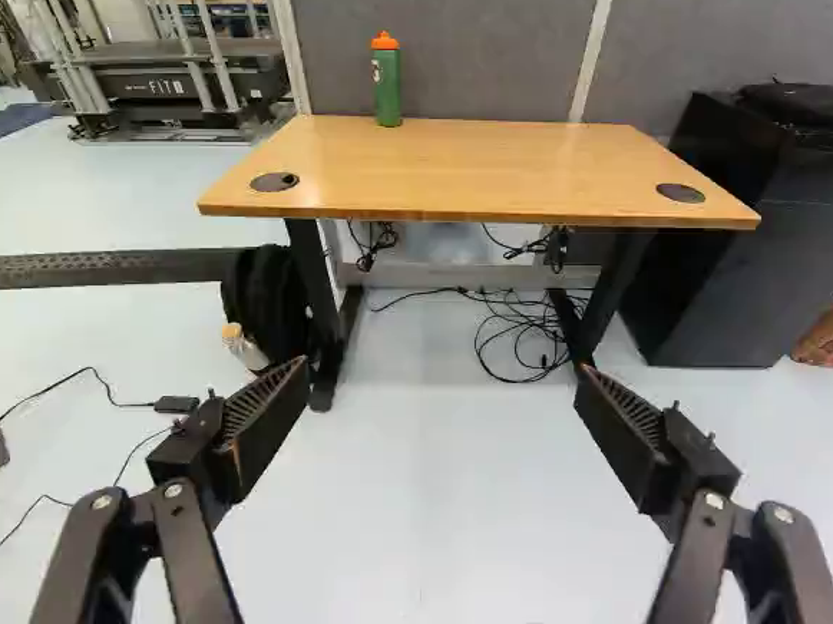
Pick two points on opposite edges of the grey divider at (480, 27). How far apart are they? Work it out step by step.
True size ≈ 80.2 cm
Endpoints: (297, 27), (587, 27)
Apparent size = 587 − 297 = 290 px
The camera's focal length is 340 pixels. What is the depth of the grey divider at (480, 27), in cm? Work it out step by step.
Depth = focal length × true size ÷ apparent size = 340 × 80.2 ÷ 290 = 94.0 cm
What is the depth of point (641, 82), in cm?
102.1
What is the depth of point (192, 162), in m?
2.55
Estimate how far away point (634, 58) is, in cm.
97.9
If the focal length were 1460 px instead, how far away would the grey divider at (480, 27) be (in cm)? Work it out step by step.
Depth = focal length × true size ÷ apparent size = 1460 × 80.2 ÷ 290 = 403.8 cm
